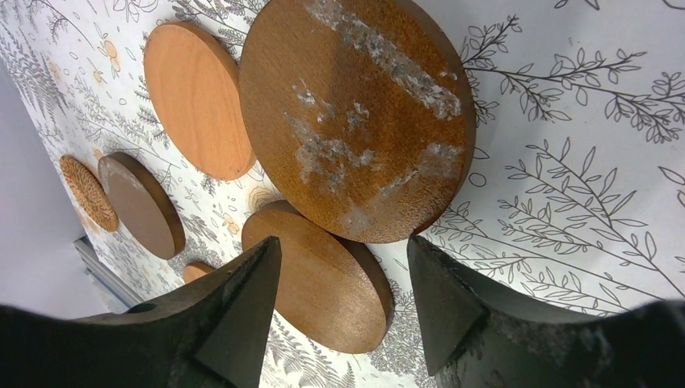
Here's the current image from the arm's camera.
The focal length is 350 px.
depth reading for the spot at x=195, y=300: 77 millimetres.
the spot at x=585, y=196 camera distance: 113 millimetres.
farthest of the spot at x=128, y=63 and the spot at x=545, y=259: The spot at x=128, y=63.
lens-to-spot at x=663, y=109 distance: 92 millimetres.
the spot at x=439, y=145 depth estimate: 120 millimetres.
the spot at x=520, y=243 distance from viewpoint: 134 millimetres.
